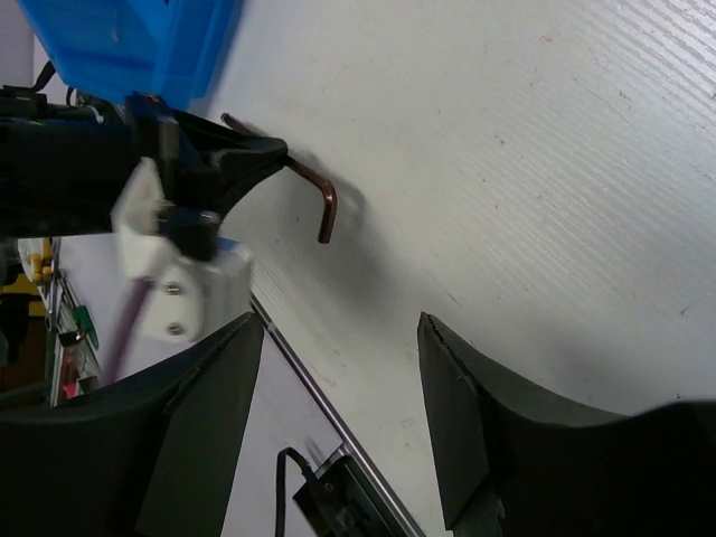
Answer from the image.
distance camera to pixel 218,139: 10.4in.
pixel 22,43 camera range: 27.8in.
closer: pixel 675,292 or pixel 139,28: Pixel 675,292.
pixel 502,179 compared to pixel 85,293, nearer: Pixel 502,179.
pixel 412,132 z-depth: 10.9in.
pixel 412,132–pixel 139,28 distance: 14.2in.
